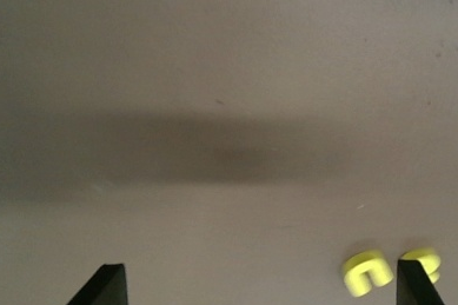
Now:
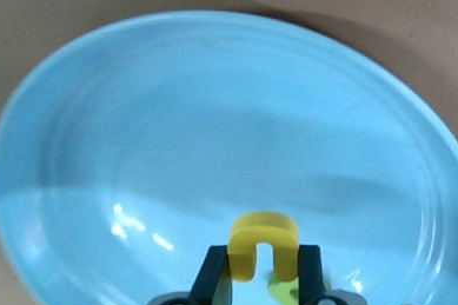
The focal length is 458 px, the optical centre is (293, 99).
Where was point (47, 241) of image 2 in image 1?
out of view
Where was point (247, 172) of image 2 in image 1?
out of view
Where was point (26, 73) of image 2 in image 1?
out of view
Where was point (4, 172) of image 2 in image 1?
out of view
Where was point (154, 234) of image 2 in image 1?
out of view
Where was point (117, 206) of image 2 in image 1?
out of view
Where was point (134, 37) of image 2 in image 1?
out of view
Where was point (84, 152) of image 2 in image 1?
out of view
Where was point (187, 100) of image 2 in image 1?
out of view
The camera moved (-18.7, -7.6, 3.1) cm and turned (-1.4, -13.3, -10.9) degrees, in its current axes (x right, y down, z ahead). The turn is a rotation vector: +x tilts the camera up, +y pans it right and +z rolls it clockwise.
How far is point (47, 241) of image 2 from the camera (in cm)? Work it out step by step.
Match in image 1: out of view, so can't triangulate
Estimated depth ≈ 19.9 cm
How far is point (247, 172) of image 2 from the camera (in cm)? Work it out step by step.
Match in image 1: out of view, so can't triangulate
Estimated depth ≈ 18.1 cm
